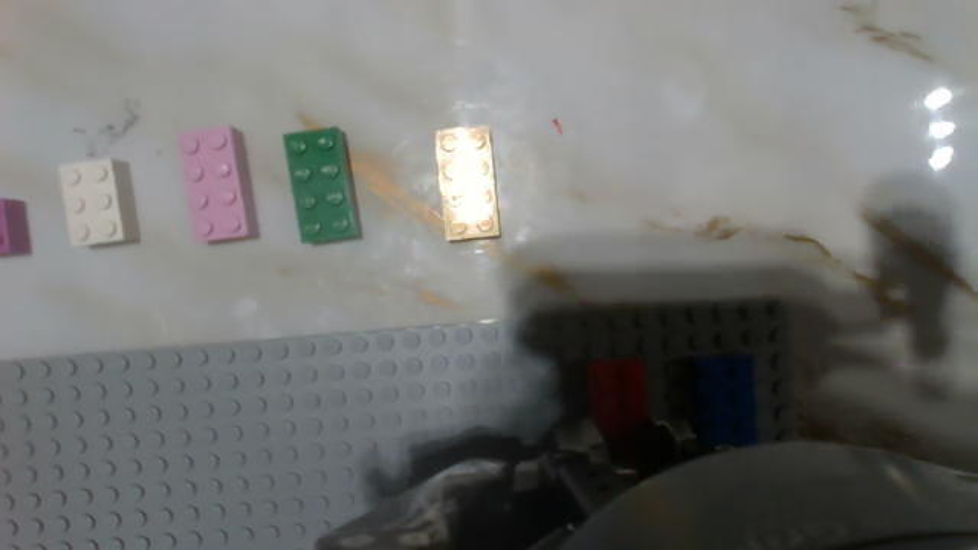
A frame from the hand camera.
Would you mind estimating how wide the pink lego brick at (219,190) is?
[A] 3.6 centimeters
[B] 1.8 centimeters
B
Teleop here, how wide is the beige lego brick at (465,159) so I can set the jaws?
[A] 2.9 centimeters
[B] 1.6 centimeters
B
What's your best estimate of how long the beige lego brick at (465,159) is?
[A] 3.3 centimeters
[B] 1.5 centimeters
A
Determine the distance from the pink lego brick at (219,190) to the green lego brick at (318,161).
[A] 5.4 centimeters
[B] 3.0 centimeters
B
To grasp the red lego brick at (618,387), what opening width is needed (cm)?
1.6 centimeters.
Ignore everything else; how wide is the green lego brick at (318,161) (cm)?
1.7 centimeters.
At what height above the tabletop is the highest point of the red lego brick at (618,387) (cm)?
1.9 centimeters.
